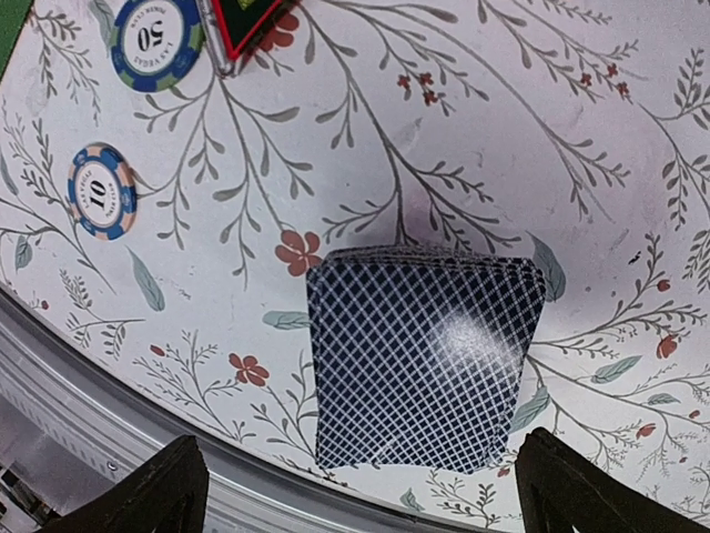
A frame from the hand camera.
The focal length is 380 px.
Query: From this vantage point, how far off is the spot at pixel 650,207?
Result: The depth is 9.9 cm.
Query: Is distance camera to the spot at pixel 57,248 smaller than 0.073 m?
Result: no
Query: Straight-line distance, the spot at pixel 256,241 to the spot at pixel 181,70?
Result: Approximately 6.4 cm.
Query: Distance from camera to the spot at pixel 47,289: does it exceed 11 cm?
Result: yes
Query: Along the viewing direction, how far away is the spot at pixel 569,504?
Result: Depth: 6.7 cm.
